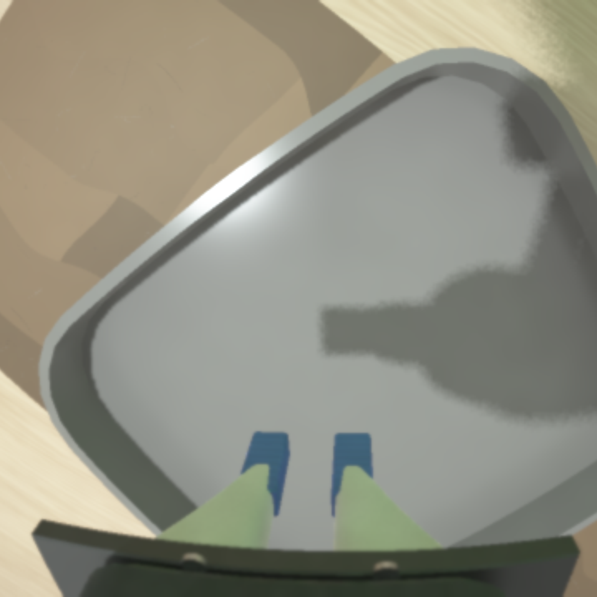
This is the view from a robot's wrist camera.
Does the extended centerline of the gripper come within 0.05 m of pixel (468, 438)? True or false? false
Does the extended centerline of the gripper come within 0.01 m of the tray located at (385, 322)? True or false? false
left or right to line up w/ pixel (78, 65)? Left for pixel (78, 65).
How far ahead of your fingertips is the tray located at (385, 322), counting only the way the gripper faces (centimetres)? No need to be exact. 12 cm or so.
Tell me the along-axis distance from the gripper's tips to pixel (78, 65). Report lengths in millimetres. About 126 mm.
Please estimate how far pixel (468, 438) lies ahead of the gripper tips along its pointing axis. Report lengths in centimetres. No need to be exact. 12 cm or so.
